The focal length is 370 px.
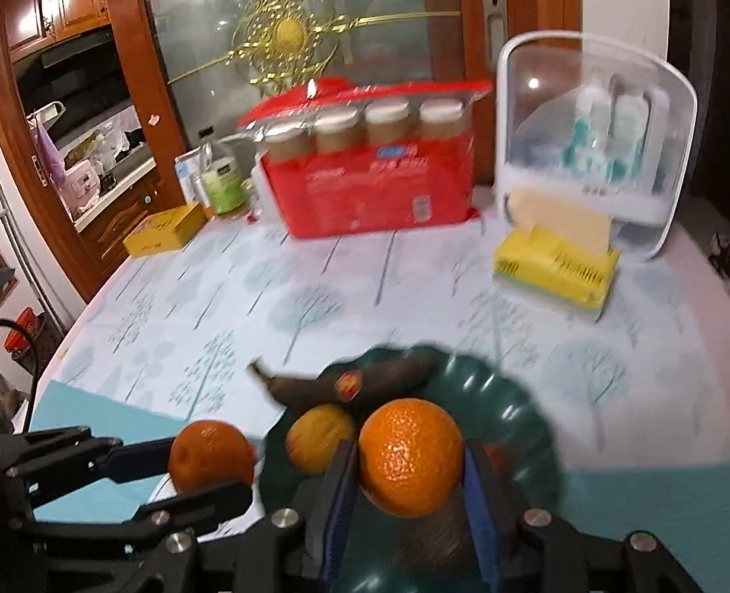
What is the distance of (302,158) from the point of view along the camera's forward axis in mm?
454

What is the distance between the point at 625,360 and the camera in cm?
30.0

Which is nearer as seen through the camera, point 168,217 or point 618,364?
point 618,364

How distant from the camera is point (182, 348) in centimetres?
43.8

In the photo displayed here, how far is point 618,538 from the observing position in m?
0.181

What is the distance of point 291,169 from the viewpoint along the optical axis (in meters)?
0.464

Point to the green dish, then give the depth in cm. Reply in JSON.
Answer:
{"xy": [518, 415], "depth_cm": 26.6}

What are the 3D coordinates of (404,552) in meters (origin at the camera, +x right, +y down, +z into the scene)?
(0.021, 0.161, 0.187)

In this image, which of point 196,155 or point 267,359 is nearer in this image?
point 267,359

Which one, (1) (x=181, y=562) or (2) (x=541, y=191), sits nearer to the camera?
(1) (x=181, y=562)

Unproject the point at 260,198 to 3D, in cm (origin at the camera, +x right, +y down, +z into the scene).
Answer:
(-19.4, -18.4, 63.4)

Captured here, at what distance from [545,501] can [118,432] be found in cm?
46.7

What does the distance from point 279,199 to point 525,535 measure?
0.519m

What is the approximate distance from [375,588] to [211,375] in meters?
0.295

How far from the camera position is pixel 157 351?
1.458ft

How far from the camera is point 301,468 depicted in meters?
0.252

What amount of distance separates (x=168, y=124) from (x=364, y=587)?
2.900 feet

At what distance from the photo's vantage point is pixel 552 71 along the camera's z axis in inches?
14.24
